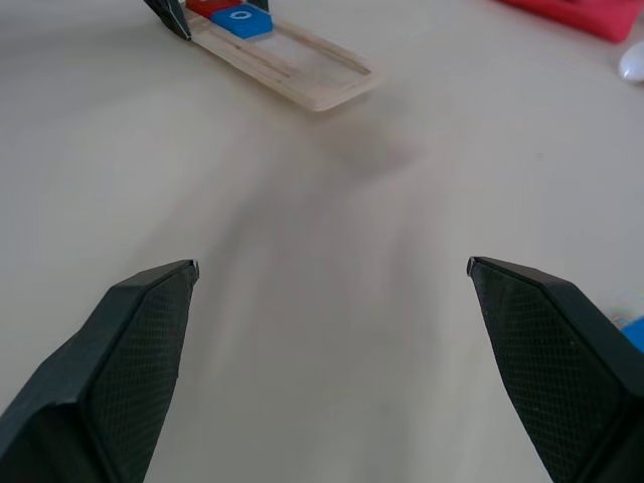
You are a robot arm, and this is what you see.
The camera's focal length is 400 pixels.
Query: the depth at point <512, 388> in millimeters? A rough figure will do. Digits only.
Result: 82
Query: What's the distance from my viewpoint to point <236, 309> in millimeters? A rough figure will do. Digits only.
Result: 153
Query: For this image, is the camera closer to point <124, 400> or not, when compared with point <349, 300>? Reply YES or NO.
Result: YES
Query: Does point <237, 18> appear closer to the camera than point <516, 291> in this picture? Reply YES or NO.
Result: NO
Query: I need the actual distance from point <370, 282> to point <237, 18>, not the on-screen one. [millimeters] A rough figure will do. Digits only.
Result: 236
